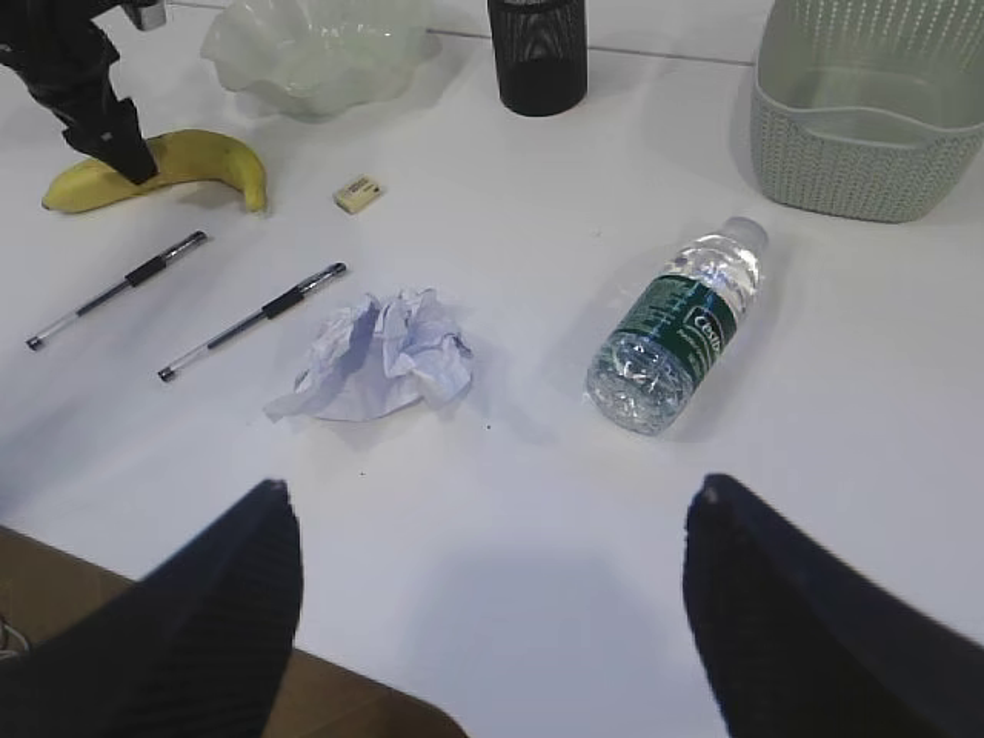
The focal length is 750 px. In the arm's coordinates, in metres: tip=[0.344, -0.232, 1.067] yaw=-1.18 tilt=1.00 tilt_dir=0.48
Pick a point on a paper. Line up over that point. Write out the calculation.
Paper: pixel (371, 383)
Spot straight below the gripper: (562, 715)
Gap right in the image ≈ -0.115 m
Gap up in the image ≈ 0.202 m
Image right, in the arm's axes = (cos(yaw), sin(yaw)) = (cos(-1.18), sin(-1.18)) = (0.381, -0.925)
Image up, in the arm's axes = (-sin(yaw), cos(yaw)) = (0.925, 0.381)
Move = gap right × image right + gap up × image up = -0.115 × (0.381, -0.925) + 0.202 × (0.925, 0.381) = (0.143, 0.183) m
New position = tip + move = (0.344, -0.232) + (0.143, 0.183) = (0.487, -0.049) m
Distance to move = √(0.143² + 0.183²) = 0.232 m
Lined up before the move (within 0.02 m)? 0.232 ≥ 0.02, so no
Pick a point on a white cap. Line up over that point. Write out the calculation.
White cap: pixel (746, 231)
Spot straight below the gripper: (562, 715)
Gap right in the image ≈ 0.137 m
Gap up in the image ≈ 0.274 m
Image right, in the arm's axes = (cos(yaw), sin(yaw)) = (cos(-1.18), sin(-1.18)) = (0.381, -0.925)
Image up, in the arm's axes = (-sin(yaw), cos(yaw)) = (0.925, 0.381)
Move = gap right × image right + gap up × image up = 0.137 × (0.381, -0.925) + 0.274 × (0.925, 0.381) = (0.306, -0.022) m
New position = tip + move = (0.344, -0.232) + (0.306, -0.022) = (0.650, -0.254) m
Distance to move = √(0.306² + (-0.022)²) = 0.307 m
Lined up before the move (within 0.02 m)? 0.307 ≥ 0.02, so no
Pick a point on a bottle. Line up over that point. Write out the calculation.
Bottle: pixel (664, 346)
Spot straight below the gripper: (562, 715)
Gap right in the image ≈ 0.071 m
Gap up in the image ≈ 0.180 m
Image right, in the arm's axes = (cos(yaw), sin(yaw)) = (cos(-1.18), sin(-1.18)) = (0.381, -0.925)
Image up, in the arm's axes = (-sin(yaw), cos(yaw)) = (0.925, 0.381)
Move = gap right × image right + gap up × image up = 0.071 × (0.381, -0.925) + 0.180 × (0.925, 0.381) = (0.194, 0.003) m
New position = tip + move = (0.344, -0.232) + (0.194, 0.003) = (0.538, -0.229) m
Distance to move = √(0.194² + 0.003²) = 0.194 m
Lined up before the move (within 0.02 m)? 0.194 ≥ 0.02, so no
